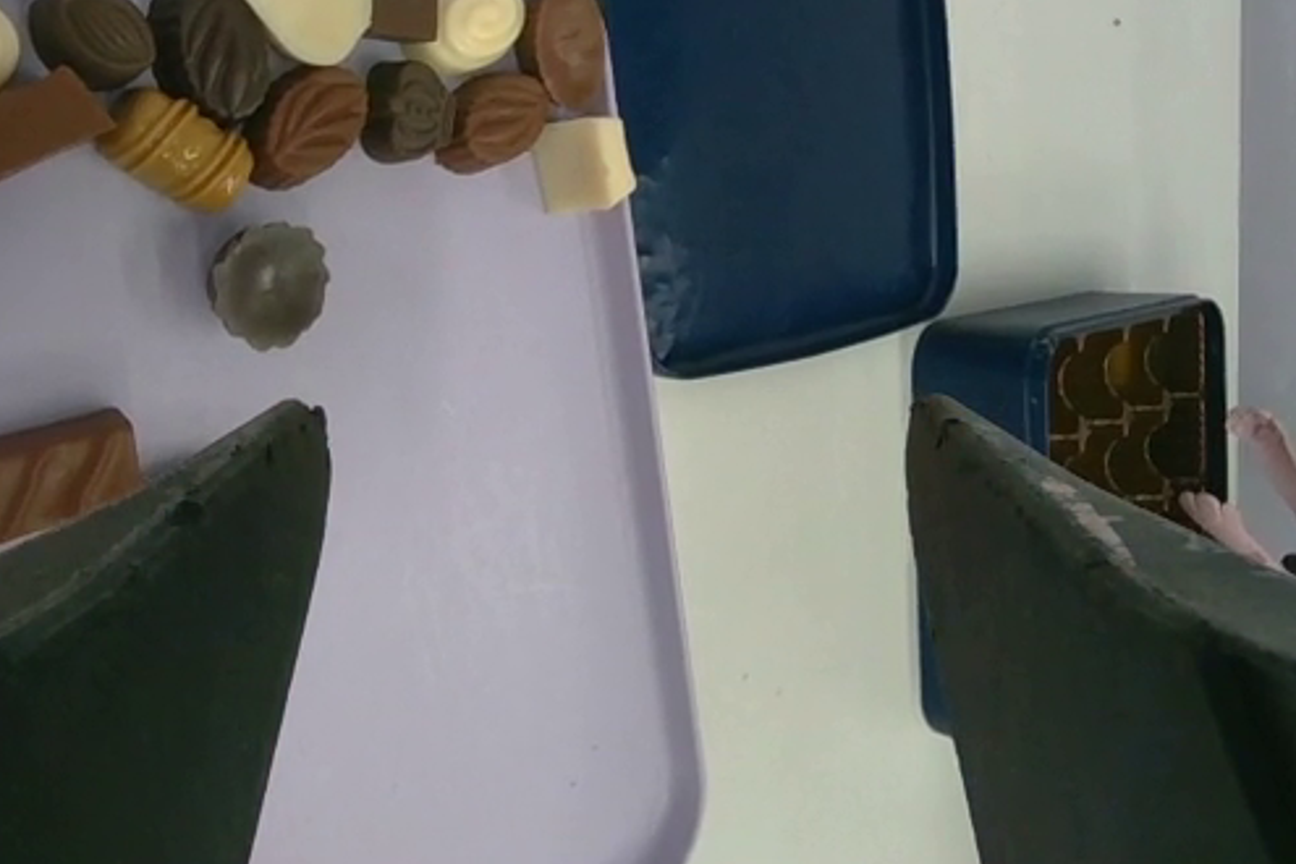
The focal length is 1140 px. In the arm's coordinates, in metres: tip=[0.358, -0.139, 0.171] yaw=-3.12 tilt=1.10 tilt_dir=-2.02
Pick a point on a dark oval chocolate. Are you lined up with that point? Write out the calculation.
Dark oval chocolate: pixel (90, 32)
Spot straight below the gripper: (180, 371)
Error right in the image ≈ -0.026 m
Error up in the image ≈ 0.074 m
Image right, in the arm's axes = (cos(yaw), sin(yaw)) = (cos(-3.12), sin(-3.12)) = (-1.000, -0.022)
Image up, in the arm's axes = (-sin(yaw), cos(yaw)) = (0.022, -1.000)
Move = error right * image right + error up * image up = -0.026 * (-1.000, -0.022) + 0.074 * (0.022, -1.000) = (0.028, -0.073) m
New position = tip + move = (0.358, -0.139) + (0.028, -0.073) = (0.386, -0.212) m
Length of the move = sqrt(0.028^2 + (-0.073)^2) = 0.078 m
Lined up (within 0.02 m)? 0.078 >= 0.02, so no
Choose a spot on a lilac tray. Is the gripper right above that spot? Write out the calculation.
Lilac tray: pixel (490, 765)
Spot straight below the gripper: (180, 371)
Error right in the image ≈ 0.092 m
Error up in the image ≈ -0.119 m
Image right, in the arm's axes = (cos(yaw), sin(yaw)) = (cos(-3.12), sin(-3.12)) = (-1.000, -0.022)
Image up, in the arm's axes = (-sin(yaw), cos(yaw)) = (0.022, -1.000)
Move = error right * image right + error up * image up = 0.092 * (-1.000, -0.022) + (-0.119) * (0.022, -1.000) = (-0.095, 0.117) m
New position = tip + move = (0.358, -0.139) + (-0.095, 0.117) = (0.263, -0.022) m
Length of the move = sqrt((-0.095)^2 + 0.117^2) = 0.151 m
Lined up (within 0.02 m)? 0.151 >= 0.02, so no
